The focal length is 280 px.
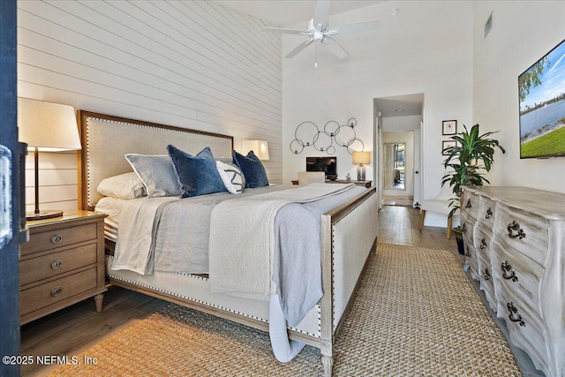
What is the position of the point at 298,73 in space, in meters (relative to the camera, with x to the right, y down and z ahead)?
(0.35, -2.48, 5.96)

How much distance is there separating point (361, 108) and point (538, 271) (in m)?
4.68

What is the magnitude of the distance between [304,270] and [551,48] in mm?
2532

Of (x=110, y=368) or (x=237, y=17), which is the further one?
(x=237, y=17)

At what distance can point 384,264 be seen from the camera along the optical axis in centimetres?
295

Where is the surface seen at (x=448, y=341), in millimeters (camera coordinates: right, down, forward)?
(999, 917, 1655)

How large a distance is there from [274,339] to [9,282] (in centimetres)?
125

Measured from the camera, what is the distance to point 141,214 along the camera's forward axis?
6.41 ft

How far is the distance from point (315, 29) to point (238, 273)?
331 cm

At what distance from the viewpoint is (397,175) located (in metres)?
9.62

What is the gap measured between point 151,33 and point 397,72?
4207 mm

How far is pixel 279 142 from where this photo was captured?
6020 millimetres

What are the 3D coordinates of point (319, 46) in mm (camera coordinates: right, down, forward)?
(741, -2876, 5578)

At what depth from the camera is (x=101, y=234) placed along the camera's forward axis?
6.75 ft

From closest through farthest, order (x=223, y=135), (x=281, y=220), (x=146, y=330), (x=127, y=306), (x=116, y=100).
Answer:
(x=281, y=220) → (x=146, y=330) → (x=127, y=306) → (x=116, y=100) → (x=223, y=135)

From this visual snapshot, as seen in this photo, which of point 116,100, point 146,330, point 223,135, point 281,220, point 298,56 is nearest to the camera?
point 281,220

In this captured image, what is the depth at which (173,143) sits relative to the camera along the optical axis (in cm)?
321

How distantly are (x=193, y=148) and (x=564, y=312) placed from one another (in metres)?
3.46

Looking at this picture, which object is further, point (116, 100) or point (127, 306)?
point (116, 100)

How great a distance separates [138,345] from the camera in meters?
1.66

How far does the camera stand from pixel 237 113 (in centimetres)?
448

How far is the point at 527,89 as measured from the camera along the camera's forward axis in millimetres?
2326

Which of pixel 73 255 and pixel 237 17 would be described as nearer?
pixel 73 255
